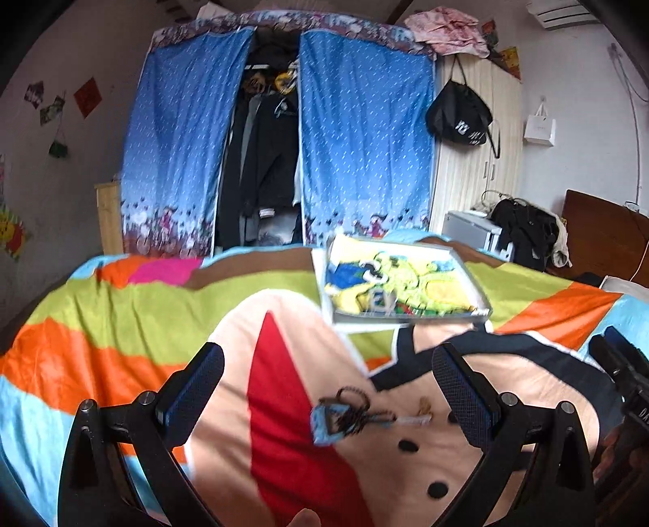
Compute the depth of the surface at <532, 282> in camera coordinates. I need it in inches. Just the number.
21.1
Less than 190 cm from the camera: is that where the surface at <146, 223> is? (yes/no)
Yes.
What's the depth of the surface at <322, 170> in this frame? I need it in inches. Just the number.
41.8
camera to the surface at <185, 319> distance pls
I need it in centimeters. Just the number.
39.0
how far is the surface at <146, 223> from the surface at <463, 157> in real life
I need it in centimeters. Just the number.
172.9
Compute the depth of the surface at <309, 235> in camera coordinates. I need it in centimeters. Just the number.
116.2
